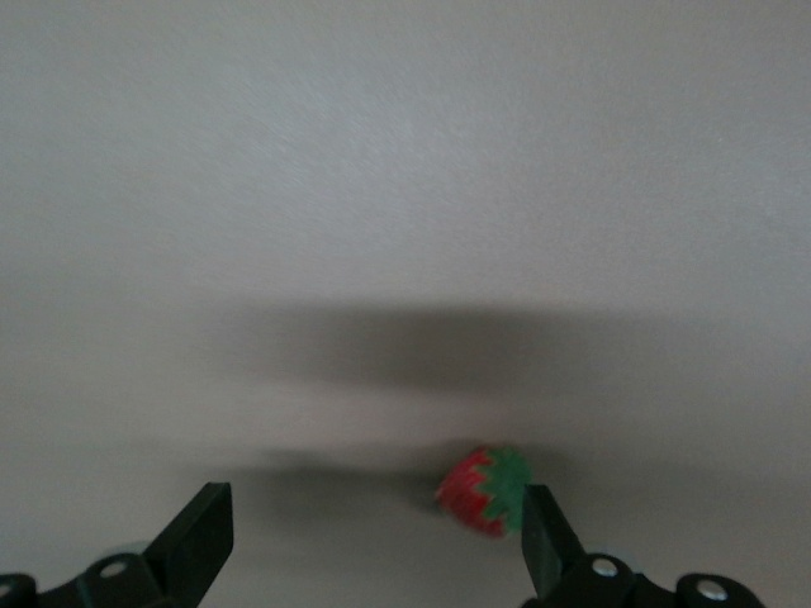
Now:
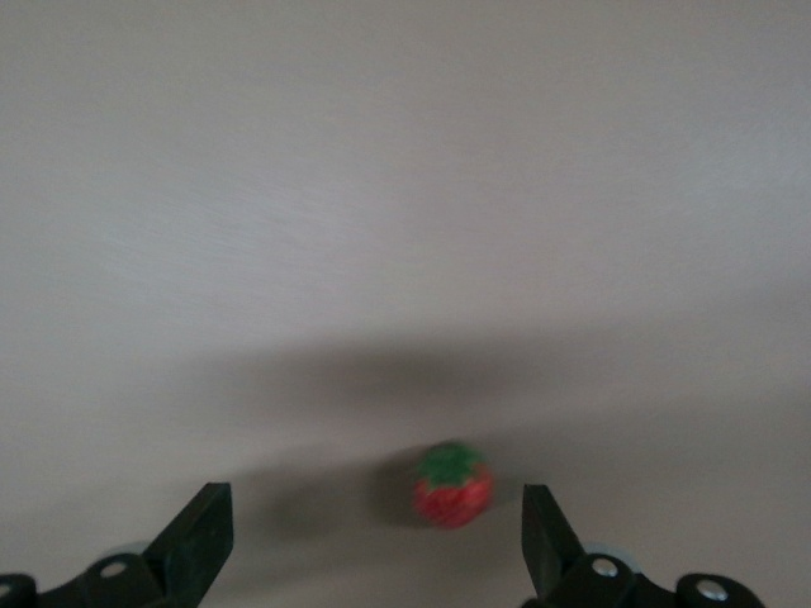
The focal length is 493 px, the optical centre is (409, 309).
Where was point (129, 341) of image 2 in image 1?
[256, 84]
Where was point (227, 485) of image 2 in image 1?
on the gripper
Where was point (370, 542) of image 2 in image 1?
[465, 390]
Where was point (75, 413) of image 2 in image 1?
[183, 153]
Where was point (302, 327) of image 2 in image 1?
[452, 116]
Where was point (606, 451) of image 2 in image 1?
[775, 368]
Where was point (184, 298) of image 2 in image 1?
[327, 47]
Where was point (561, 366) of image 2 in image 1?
[753, 248]
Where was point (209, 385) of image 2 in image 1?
[332, 159]
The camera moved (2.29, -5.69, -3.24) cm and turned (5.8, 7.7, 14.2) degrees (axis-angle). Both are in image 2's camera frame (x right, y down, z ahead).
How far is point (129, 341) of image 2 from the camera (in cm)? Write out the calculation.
In image 1: (256, 84)
Lens distortion: small
With the camera's turn undone = (256, 84) rotated by (-5.8, -7.7, -14.2) degrees = (141, 183)
Parallax in y = 183 - 341 = -158 px
Pixels from centre = 183 - 309 = -126 px
Depth = (focal length × move down - pixels from centre × move ahead) / parallax = (493 × (-5.69) - (-126) × (-3.24)) / (-158) = (-2805.17 - 408.24) / (-158) = -3213.41 / (-158) = 20.3 cm
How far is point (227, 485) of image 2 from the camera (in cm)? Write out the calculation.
In image 1: it moves with the camera, so can't triangulate
Estimated depth ≈ 14.8 cm
